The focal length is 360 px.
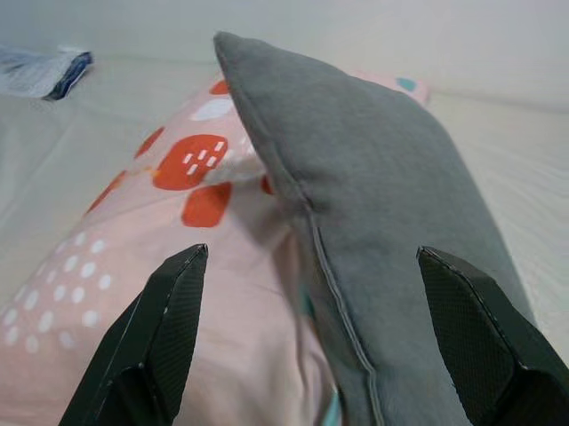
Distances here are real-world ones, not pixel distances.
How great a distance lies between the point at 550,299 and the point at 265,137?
498 mm

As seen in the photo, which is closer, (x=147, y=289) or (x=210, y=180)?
(x=147, y=289)

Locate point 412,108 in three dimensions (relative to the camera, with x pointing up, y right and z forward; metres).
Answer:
(0.084, 0.105, 0.300)

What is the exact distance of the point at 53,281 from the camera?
0.304 meters

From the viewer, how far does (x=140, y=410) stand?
69 millimetres

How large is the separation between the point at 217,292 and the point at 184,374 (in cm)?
20.8

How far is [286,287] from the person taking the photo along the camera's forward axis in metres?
0.294

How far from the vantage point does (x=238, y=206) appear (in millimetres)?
333

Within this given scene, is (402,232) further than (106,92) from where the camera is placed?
No

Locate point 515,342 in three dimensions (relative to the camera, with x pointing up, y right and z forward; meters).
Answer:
(-0.025, 0.043, 0.069)

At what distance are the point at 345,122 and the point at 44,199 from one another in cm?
52.6

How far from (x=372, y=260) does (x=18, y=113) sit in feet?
2.704

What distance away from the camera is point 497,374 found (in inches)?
2.76

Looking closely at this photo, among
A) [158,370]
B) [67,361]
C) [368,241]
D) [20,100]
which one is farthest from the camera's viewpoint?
[20,100]

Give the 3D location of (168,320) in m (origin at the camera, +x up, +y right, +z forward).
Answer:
(-0.023, -0.025, 0.077)

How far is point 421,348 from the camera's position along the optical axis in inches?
8.36

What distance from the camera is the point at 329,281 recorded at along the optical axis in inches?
8.64

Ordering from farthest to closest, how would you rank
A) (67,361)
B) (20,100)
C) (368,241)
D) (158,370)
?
(20,100) > (67,361) > (368,241) > (158,370)

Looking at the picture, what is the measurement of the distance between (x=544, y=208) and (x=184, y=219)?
624 mm

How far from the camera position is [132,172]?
0.388 meters

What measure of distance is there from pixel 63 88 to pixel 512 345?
94.1 cm

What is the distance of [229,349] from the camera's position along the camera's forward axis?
27.1 cm

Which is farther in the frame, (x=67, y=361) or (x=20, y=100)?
(x=20, y=100)
